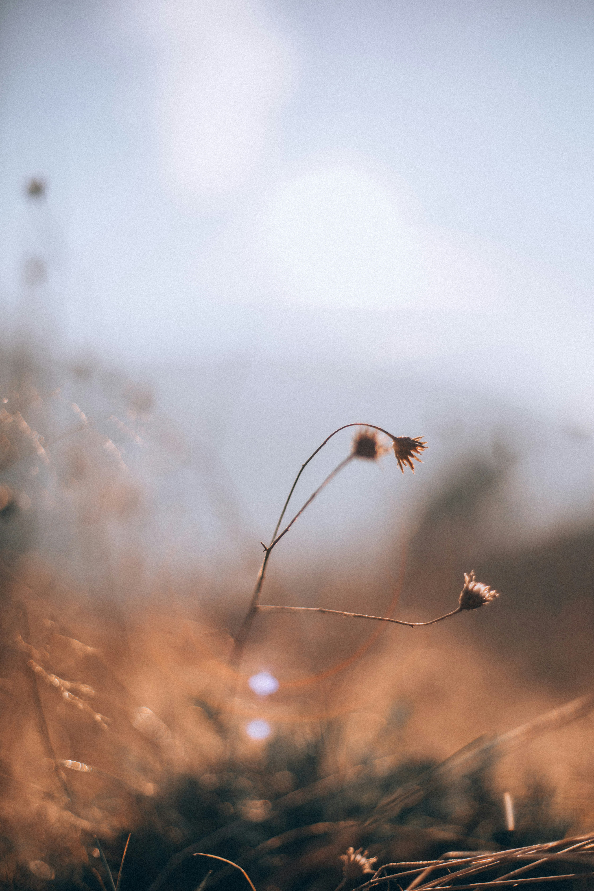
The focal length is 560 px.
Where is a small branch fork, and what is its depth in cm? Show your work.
Pixel: (285, 530)
Edge pixels: (237, 666), (362, 421)
Apparent span = sqrt((362 - 237)**2 + (666 - 421)**2) = 275 px
Physical span ~ 10.8 cm
Depth = focal length * physical span / apparent span = 560 * 10.8 / 275 = 22.0 cm
